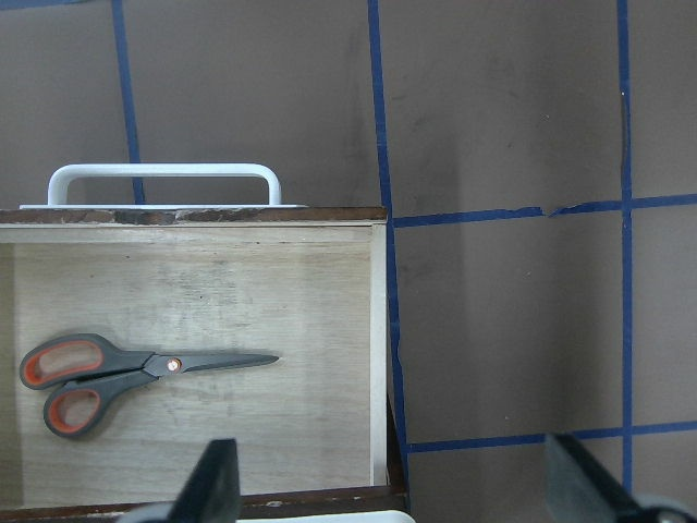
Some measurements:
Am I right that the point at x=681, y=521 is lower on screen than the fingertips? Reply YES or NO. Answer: YES
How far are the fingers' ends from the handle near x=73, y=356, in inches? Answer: 12.8 inches
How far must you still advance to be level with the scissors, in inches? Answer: 8.9 inches
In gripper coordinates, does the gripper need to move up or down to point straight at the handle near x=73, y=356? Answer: down
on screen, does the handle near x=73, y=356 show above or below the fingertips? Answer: above
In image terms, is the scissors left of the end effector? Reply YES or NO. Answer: YES
